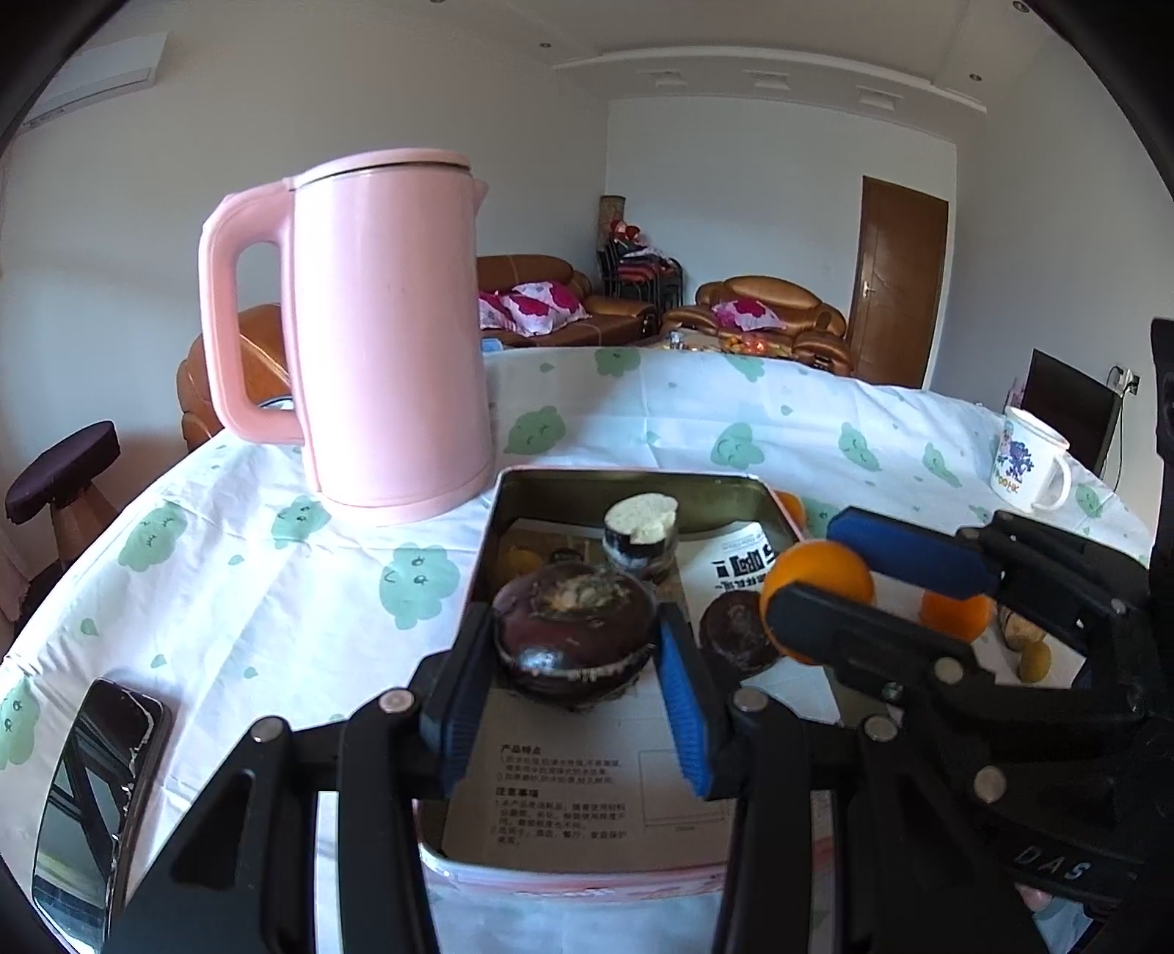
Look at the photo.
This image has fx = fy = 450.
1. Which side of the image, right or left, is farther from the tall pink kettle?
right
2. If the image were mirrored left-to-right, which side would the tall pink kettle be on relative to the dark purple round fruit at [574, 630], left or right?
right
3. Would a depth camera at this viewpoint give the dark purple round fruit at [574, 630] a lesser depth reading than the tall pink kettle?
yes
